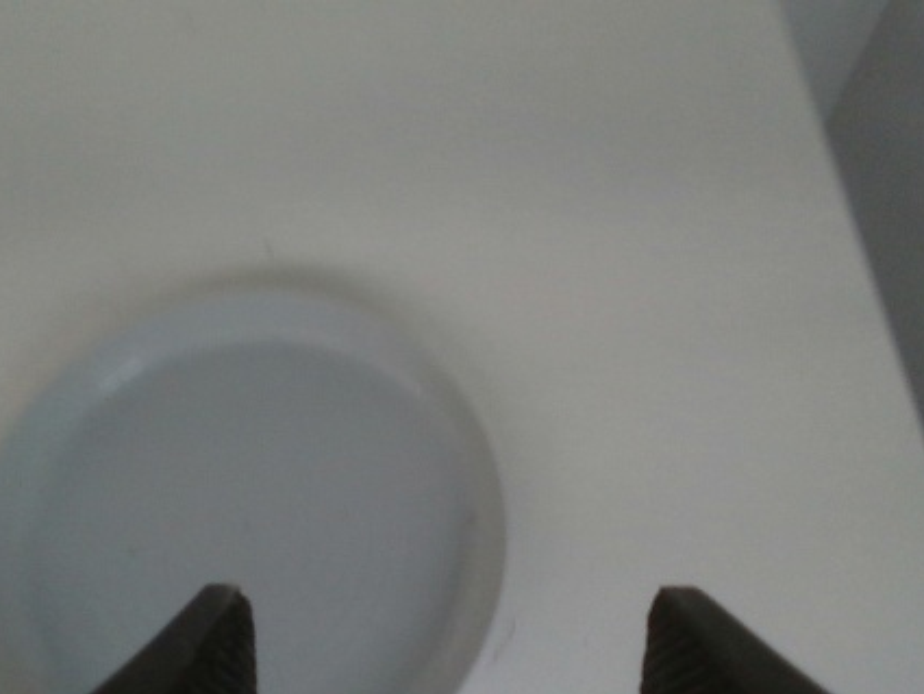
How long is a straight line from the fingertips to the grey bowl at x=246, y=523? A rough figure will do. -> 25 centimetres.
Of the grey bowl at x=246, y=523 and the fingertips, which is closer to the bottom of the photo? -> The fingertips.
